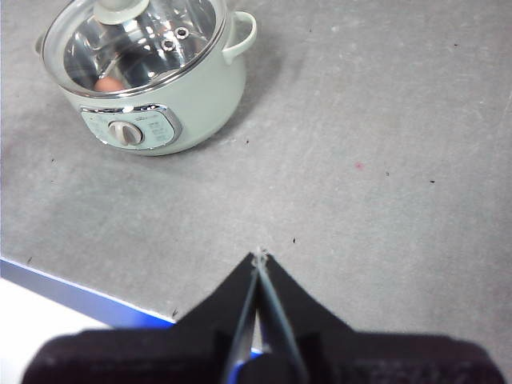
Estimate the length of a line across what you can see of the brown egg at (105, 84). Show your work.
Physical size ~ 3.8 cm
Edge pixels: (95, 84), (122, 84)
Size in pixels = 122 - 95 = 27 px
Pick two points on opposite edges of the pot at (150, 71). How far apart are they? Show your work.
Physical size ~ 23.7 cm
Edge pixels: (54, 78), (245, 78)
Size in pixels = 245 - 54 = 191 px
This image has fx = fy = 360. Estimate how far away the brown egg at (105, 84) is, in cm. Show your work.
Depth = focal length * physical size / size in pixels = 360 * 3.8 / 27 = 50.7 cm
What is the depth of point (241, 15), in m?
0.46
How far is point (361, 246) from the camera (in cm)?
41.9
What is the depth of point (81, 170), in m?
0.53
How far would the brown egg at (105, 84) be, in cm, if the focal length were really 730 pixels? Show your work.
Depth = focal length * physical size / size in pixels = 730 * 3.8 / 27 = 102.7 cm
